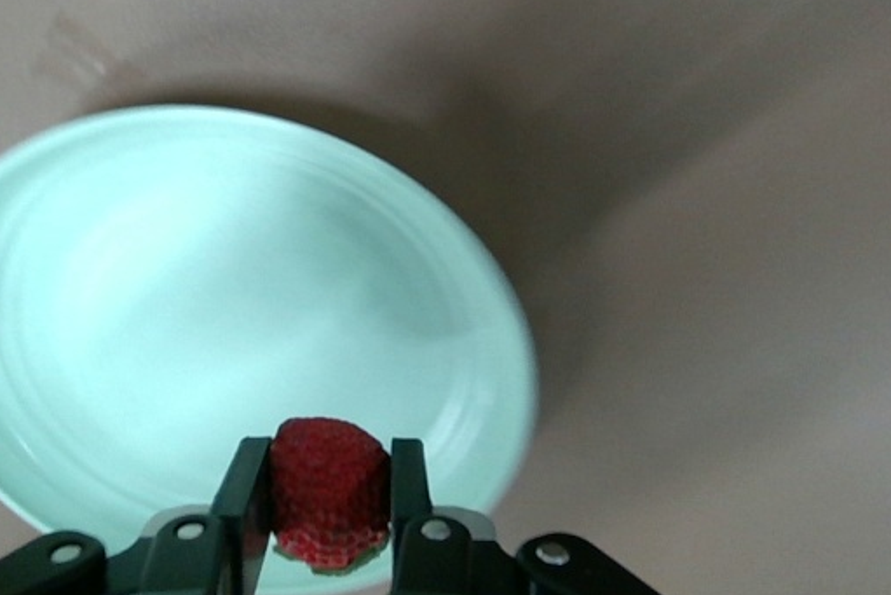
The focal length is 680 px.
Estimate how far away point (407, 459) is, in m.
0.148
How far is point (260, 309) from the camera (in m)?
0.223
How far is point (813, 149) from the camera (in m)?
0.196
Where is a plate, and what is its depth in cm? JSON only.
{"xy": [159, 283], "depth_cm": 22.0}
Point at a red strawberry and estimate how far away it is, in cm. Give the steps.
Location: (328, 468)
Opposite edges: (330, 419), (330, 571)
Span in the image = 571 − 419 = 152 px
True span ≈ 3.1 cm
Distance from the camera = focal length × true span / span in the image = 680 × 3.1 / 152 = 13.9 cm
